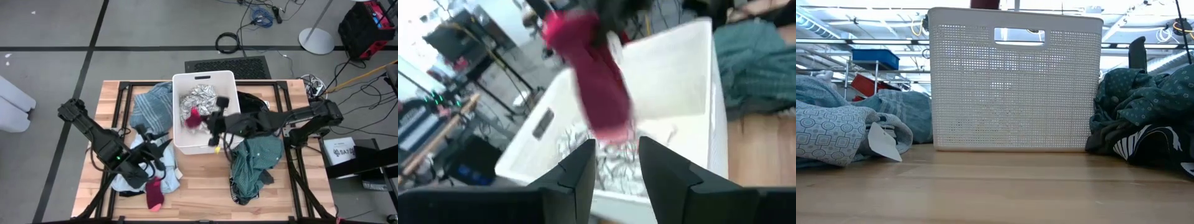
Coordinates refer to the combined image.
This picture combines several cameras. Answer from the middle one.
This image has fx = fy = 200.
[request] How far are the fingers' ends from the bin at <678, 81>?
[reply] 35.4 centimeters.
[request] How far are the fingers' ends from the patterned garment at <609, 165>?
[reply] 31.5 centimeters.
